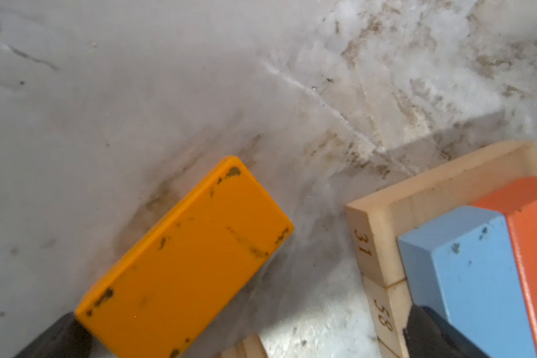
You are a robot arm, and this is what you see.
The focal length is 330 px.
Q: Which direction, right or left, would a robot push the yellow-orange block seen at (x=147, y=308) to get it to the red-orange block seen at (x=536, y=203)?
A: right
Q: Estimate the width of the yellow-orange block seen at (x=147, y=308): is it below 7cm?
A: Yes
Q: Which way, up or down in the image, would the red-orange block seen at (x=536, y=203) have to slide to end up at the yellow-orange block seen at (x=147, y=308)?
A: down
